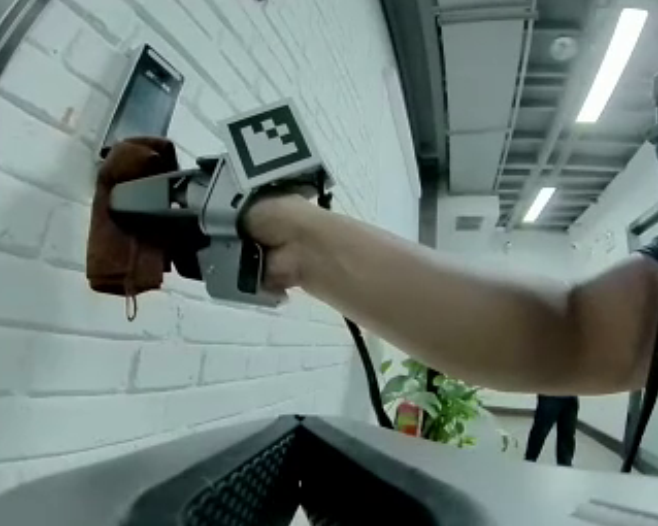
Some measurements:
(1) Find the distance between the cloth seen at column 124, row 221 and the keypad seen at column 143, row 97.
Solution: 160 mm
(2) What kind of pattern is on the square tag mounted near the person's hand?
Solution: Black and white blocky squares
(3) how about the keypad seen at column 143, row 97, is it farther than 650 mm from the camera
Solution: Nope
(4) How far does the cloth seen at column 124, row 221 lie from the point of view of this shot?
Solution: 242 mm
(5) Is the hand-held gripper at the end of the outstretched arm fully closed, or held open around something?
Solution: Open around something
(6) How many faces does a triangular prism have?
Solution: Five
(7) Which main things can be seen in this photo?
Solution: Arm, gripper, brown pouch-like object, wall device, square marker, plant, brick wall, ceiling lights, person's legs
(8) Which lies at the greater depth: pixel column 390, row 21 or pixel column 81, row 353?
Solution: Pixel column 390, row 21
